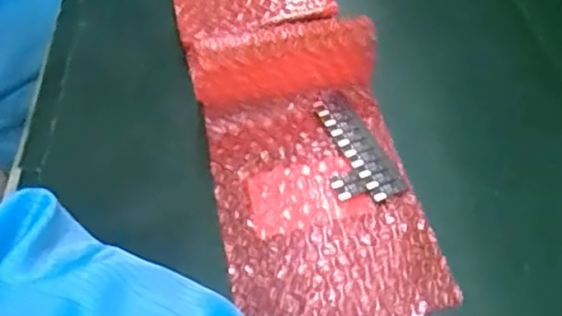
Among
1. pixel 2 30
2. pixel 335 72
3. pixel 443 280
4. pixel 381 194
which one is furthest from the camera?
pixel 2 30

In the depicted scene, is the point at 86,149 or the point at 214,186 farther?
the point at 86,149

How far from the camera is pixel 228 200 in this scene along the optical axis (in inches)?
15.20

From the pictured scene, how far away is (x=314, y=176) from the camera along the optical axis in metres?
0.389

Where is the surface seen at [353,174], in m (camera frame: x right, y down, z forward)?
(0.047, 0.010, 0.385)

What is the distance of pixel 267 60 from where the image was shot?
39.4 centimetres

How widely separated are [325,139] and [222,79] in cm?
7.8

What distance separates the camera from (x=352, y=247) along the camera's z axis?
357mm

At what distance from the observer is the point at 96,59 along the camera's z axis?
510 millimetres

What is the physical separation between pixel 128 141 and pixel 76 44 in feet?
0.429

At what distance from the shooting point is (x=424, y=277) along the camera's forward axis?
33.4cm

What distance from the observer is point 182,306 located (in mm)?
270

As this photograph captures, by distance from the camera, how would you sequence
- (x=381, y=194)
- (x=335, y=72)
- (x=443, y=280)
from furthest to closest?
(x=335, y=72), (x=381, y=194), (x=443, y=280)

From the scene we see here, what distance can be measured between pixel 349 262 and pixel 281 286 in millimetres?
41

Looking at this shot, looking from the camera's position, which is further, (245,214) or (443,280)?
(245,214)

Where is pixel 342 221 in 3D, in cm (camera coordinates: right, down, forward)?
(3.8, 3.8, 36.9)

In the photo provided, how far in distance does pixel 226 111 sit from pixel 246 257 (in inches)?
4.43

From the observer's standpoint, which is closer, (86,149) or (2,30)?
(86,149)

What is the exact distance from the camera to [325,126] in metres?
0.415

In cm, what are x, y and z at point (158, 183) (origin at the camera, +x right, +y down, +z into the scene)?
(-7.5, 1.6, 40.9)

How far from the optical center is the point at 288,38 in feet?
1.304

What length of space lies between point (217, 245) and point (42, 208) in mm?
104
